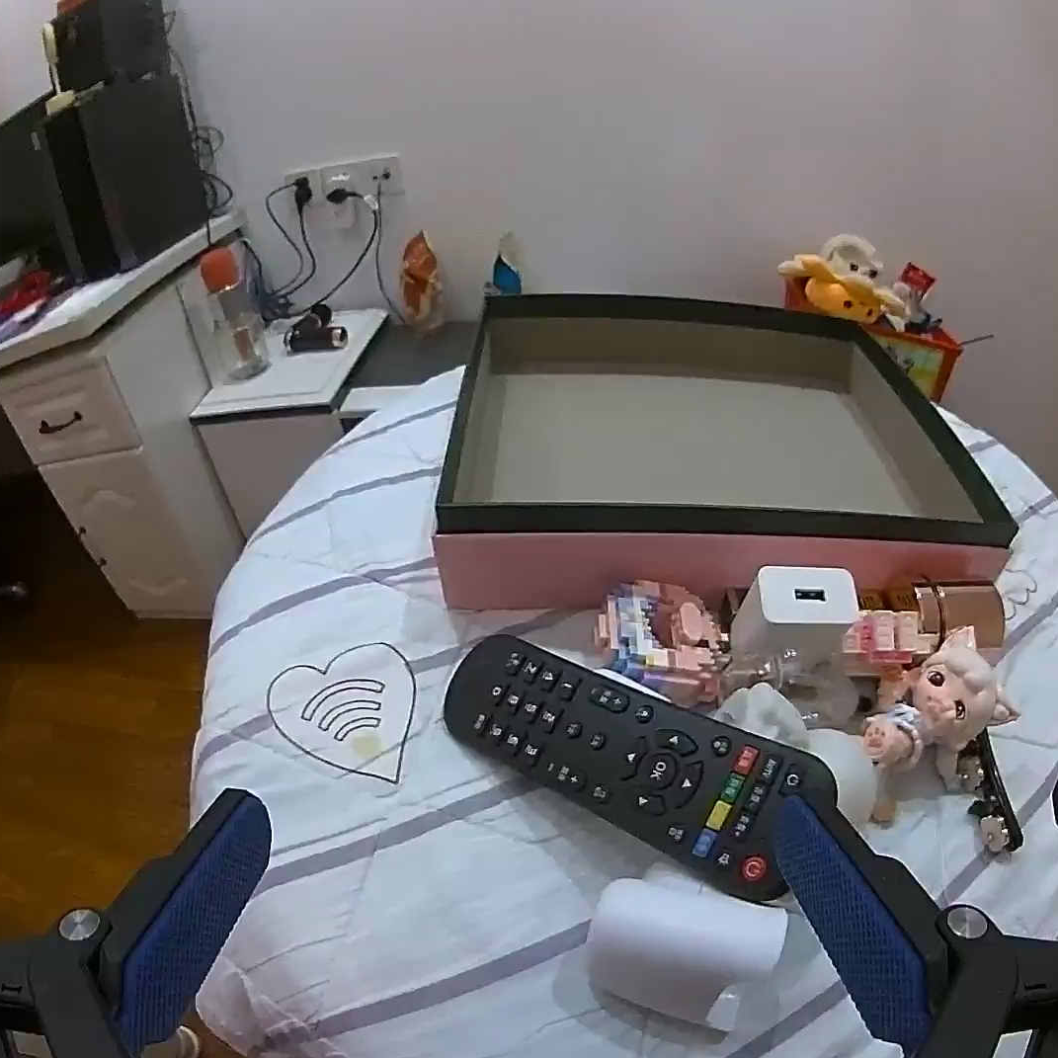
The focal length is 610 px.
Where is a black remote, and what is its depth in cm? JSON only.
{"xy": [692, 786], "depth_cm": 17.1}
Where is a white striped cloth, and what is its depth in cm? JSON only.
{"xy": [402, 955], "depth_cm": 18.2}
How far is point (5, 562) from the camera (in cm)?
139.5
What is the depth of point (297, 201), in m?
0.975
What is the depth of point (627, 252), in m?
1.054
